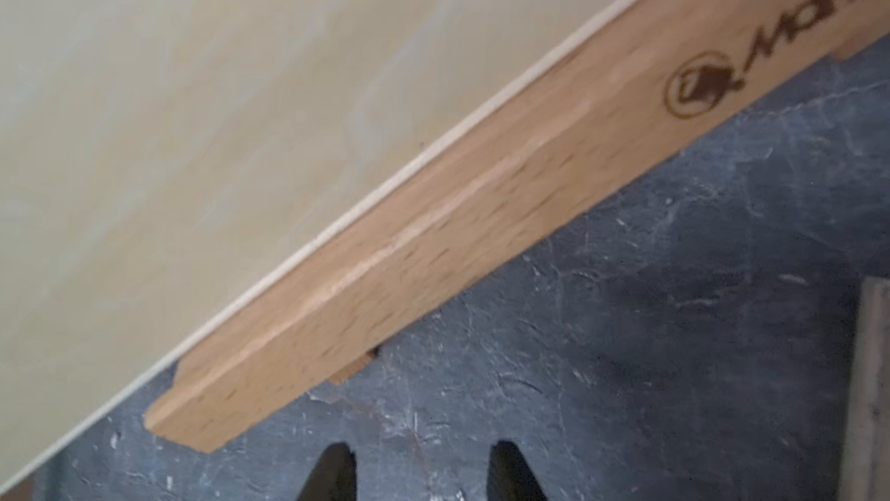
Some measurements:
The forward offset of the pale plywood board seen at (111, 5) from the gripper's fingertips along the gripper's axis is 0.019 meters.
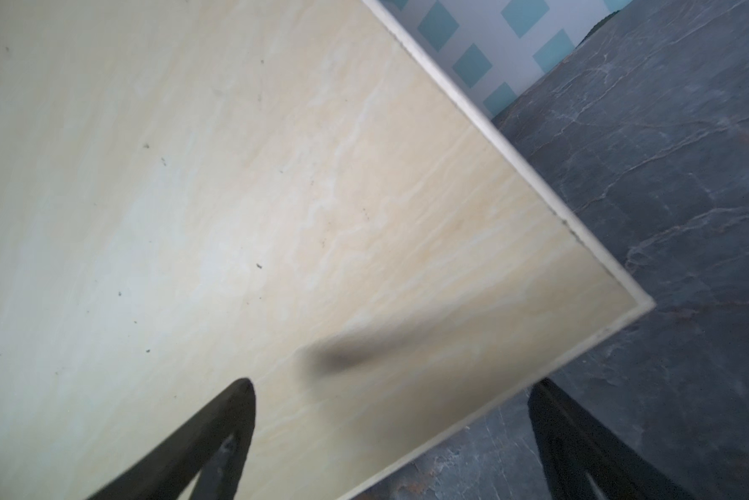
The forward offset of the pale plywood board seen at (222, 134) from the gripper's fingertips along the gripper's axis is 0.040 meters.
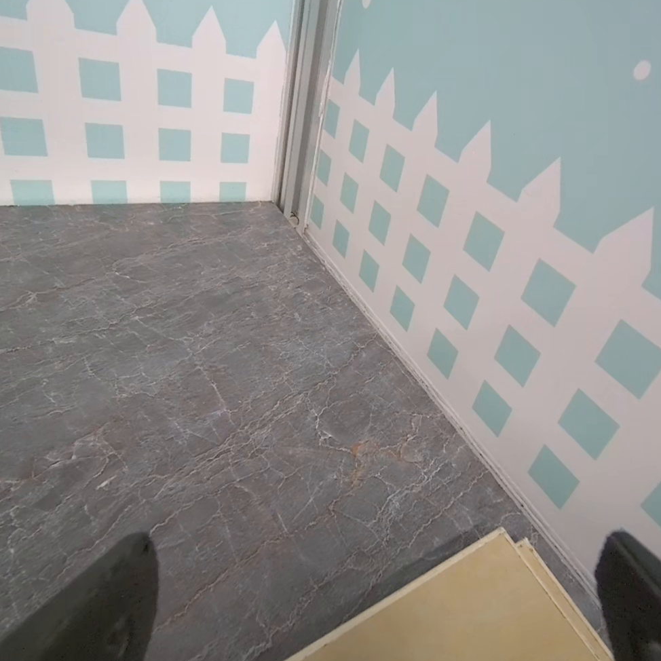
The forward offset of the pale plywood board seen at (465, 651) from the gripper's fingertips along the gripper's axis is 0.057 meters.
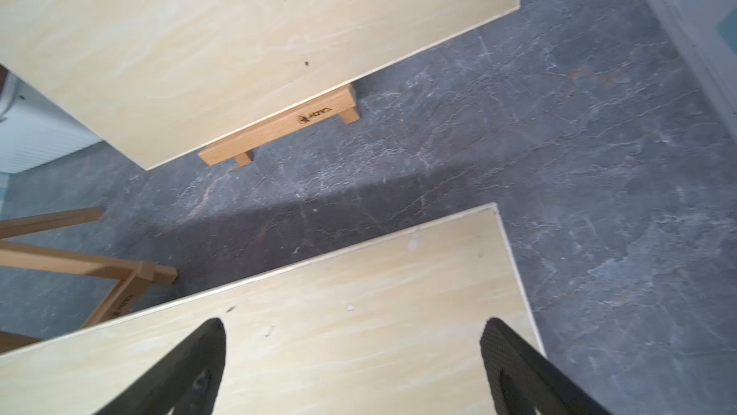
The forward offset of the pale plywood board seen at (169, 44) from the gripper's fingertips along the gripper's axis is 0.216 meters.
